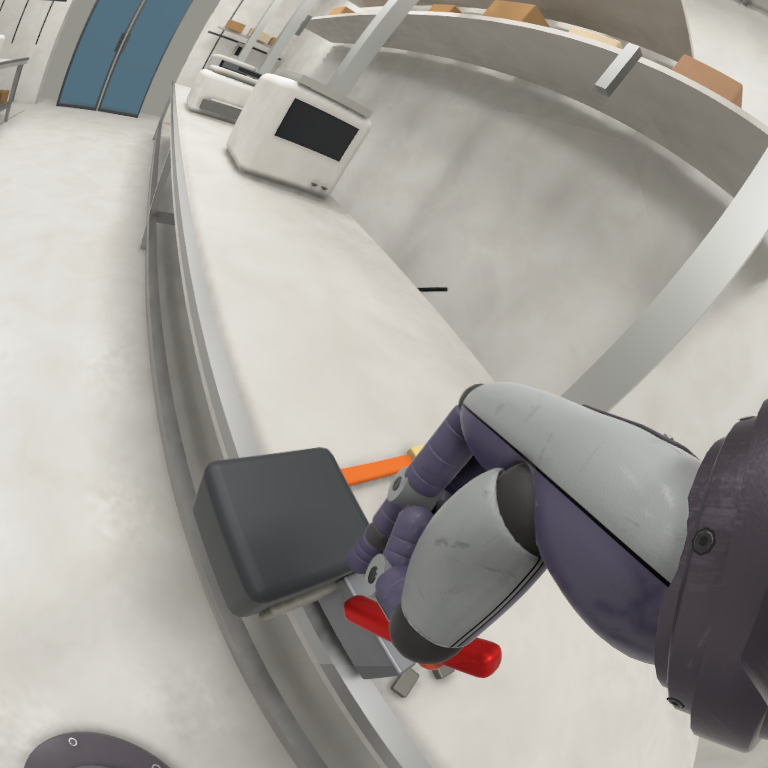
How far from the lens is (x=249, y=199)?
1.139 m

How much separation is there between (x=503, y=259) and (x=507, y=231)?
0.594 feet

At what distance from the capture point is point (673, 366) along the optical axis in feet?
4.348

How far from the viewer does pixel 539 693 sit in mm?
397

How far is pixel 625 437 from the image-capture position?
0.200 ft

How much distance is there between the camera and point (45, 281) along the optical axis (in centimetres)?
128.8

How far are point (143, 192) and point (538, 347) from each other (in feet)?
11.373

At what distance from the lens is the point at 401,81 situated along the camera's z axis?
8.193 ft

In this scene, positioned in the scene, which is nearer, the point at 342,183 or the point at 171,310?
the point at 171,310

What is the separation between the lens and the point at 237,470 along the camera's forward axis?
28.2 cm

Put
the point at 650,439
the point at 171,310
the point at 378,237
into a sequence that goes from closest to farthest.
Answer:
the point at 650,439 < the point at 171,310 < the point at 378,237

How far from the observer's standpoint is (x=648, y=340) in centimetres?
61.7

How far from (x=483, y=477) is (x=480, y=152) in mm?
2589

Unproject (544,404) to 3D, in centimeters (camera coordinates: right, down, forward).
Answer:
(4.3, 0.5, 9.0)

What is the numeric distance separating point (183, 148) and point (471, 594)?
1863 mm

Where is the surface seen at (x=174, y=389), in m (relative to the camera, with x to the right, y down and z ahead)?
(-0.956, 0.025, 1.449)

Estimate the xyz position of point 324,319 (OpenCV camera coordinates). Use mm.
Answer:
(-141, -152, 832)

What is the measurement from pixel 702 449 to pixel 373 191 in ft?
9.705

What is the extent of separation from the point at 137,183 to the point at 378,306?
3.219 metres

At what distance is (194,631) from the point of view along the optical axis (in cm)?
84.2

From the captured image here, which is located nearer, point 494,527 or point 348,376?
point 494,527

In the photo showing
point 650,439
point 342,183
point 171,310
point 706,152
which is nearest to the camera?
point 650,439

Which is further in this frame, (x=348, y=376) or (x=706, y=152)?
(x=706, y=152)
